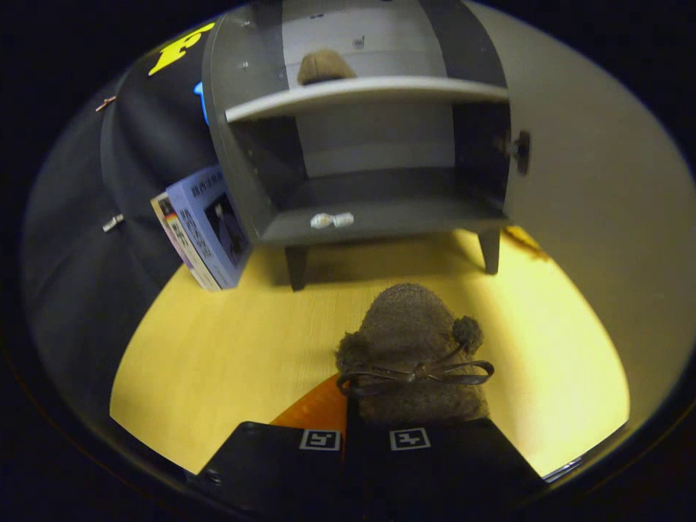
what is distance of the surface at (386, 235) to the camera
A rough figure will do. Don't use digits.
twenty-eight centimetres

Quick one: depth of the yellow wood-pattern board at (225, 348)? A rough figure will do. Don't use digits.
thirty-three centimetres

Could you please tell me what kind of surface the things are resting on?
A yellow, wood-like tabletop

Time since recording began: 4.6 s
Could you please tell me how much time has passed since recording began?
4.6 seconds have passed since recording began.

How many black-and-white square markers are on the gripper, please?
Two markers

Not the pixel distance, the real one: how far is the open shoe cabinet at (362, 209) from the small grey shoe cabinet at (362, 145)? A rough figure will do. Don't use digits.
twenty-six centimetres

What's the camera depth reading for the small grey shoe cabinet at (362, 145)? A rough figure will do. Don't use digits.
forty-eight centimetres

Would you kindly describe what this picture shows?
A gripper is at a fuzzy brown slipper-like item with a bow and pom-poms, in front of a small grey cabinet with open shelves, with books standing to its left.

